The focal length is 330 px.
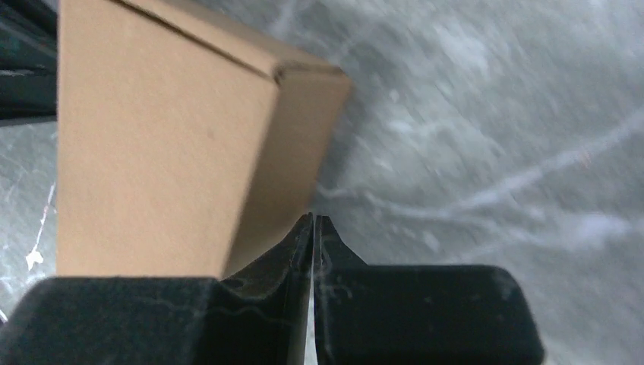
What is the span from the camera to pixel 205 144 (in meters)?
0.11

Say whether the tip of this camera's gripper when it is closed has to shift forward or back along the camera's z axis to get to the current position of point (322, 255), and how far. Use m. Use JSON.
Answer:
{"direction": "back", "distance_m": 0.055}

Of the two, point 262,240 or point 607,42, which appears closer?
point 607,42

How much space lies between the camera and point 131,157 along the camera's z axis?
4.81 inches

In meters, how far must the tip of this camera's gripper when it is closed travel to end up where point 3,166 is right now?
0.27

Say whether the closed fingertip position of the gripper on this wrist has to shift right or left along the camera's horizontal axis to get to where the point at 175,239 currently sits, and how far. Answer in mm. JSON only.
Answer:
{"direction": "left", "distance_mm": 53}

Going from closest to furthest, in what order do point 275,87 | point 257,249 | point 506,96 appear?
point 275,87 → point 506,96 → point 257,249

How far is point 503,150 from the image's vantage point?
4.69 inches

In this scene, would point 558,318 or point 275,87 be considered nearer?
point 275,87

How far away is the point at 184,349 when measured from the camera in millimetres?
30

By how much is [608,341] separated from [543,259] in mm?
39

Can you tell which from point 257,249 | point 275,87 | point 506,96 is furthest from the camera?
point 257,249

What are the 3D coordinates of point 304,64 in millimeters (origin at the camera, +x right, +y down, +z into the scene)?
(-8, -37, 104)

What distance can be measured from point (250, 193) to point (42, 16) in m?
0.12

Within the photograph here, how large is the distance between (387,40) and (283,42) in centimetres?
4.4

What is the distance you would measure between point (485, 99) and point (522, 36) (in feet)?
0.07

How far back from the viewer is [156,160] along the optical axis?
0.385 feet

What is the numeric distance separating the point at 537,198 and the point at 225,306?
0.394 feet

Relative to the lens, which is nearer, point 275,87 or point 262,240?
point 275,87

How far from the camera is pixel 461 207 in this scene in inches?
5.13

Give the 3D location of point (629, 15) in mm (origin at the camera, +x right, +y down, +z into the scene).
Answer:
(89, -49, 97)

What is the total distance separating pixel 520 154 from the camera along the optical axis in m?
0.12

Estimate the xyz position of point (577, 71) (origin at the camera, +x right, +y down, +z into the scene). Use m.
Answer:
(0.080, -0.035, 0.105)

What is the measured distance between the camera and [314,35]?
134mm

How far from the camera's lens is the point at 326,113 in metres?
0.13

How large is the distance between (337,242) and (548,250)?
3.22 inches

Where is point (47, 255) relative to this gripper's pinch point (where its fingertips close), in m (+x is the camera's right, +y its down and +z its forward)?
(-0.226, 0.043, 0.120)
